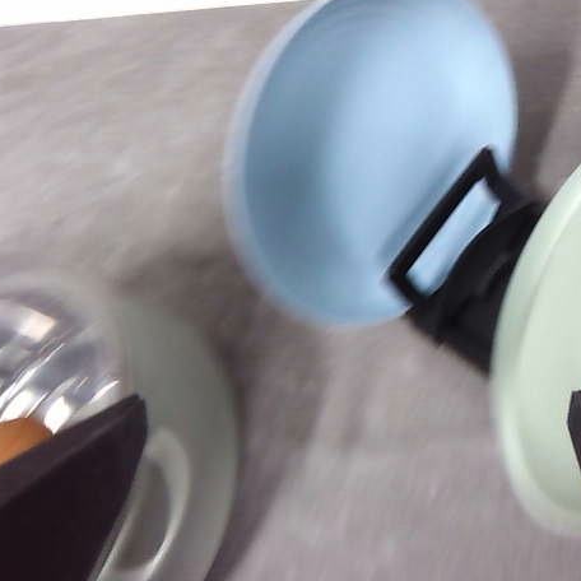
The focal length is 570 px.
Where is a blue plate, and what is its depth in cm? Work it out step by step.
Pixel: (373, 100)
Edges: (261, 285), (465, 0)
Size in pixels = sqrt((465 - 261)^2 + (285 - 0)^2) = 350 px
True size: about 19.5 cm
Depth = focal length * true size / size in pixels = 570 * 19.5 / 350 = 31.8 cm
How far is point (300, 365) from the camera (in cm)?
42.3
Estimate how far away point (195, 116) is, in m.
0.57
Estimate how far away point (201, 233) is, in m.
0.51
